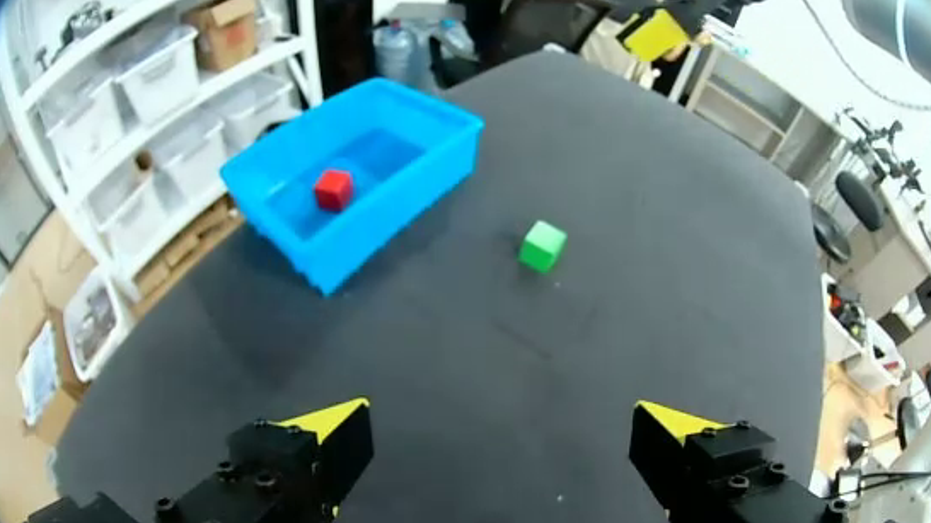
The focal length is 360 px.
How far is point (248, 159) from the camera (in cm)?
28.0
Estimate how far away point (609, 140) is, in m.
0.504
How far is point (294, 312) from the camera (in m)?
0.270
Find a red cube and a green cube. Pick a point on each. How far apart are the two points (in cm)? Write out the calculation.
Red cube: pixel (333, 188), depth ≈ 31.6 cm
Green cube: pixel (541, 249), depth ≈ 31.7 cm
Difference in the image plane ≈ 20.8 cm
Depth difference = 31.7 − 31.6 = 0.1 cm
Distance = √(difference in the image plane² + depth difference²) = √(20.8² + 0.1²) = 20.8 cm
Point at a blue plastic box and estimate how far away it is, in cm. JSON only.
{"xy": [408, 145], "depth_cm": 41.2}
